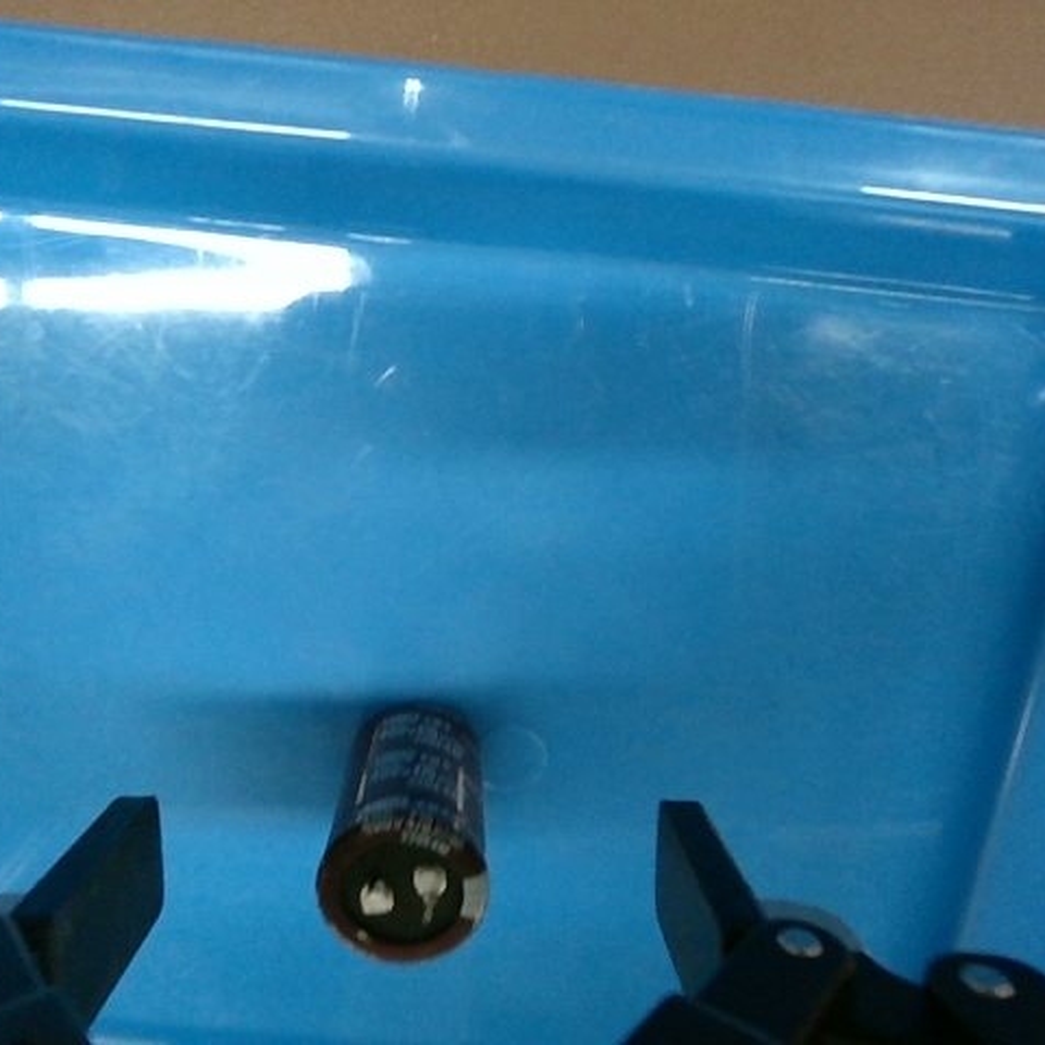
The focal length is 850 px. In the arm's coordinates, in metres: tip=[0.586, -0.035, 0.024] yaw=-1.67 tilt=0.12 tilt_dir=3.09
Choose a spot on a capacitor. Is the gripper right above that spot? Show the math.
Capacitor: pixel (403, 871)
Where the gripper would land: (409, 850)
Offset right in the picture ≈ 0.000 m
Offset up in the picture ≈ 0.008 m, after correcting for the viewing angle (in raw pixels, the point is below the landing spot)
Picture right, in the arm's axes = (cos(yaw), sin(yaw)) = (cos(-1.67), sin(-1.67)) = (-0.099, -0.995)
Picture up, in the arm's axes = (-sin(yaw), cos(yaw)) = (0.995, -0.099)
Move = offset right × picture right + offset up × picture up = 0.000 × (-0.099, -0.995) + 0.008 × (0.995, -0.099) = (0.008, -0.001) m
New position = tip + move = (0.586, -0.035) + (0.008, -0.001) = (0.594, -0.036) m
Length of the move = √(0.008² + (-0.001)²) = 0.008 m
Lined up (within 0.02 m)? 0.008 < 0.02, so yes
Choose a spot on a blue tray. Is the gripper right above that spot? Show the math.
Blue tray: pixel (225, 401)
Where the gripper would land: (409, 850)
Offset right in the picture ≈ -0.036 m
Offset up in the picture ≈ 0.086 m
Picture right, in the arm's axes = (cos(yaw), sin(yaw)) = (cos(-1.67), sin(-1.67)) = (-0.099, -0.995)
Picture up, in the arm's axes = (-sin(yaw), cos(yaw)) = (0.995, -0.099)
Move = offset right × picture right + offset up × picture up = -0.036 × (-0.099, -0.995) + 0.086 × (0.995, -0.099) = (0.089, 0.027) m
New position = tip + move = (0.586, -0.035) + (0.089, 0.027) = (0.675, -0.008) m
Length of the move = √(0.089² + 0.027²) = 0.093 m
Lined up (within 0.02 m)? 0.093 ≥ 0.02, so no
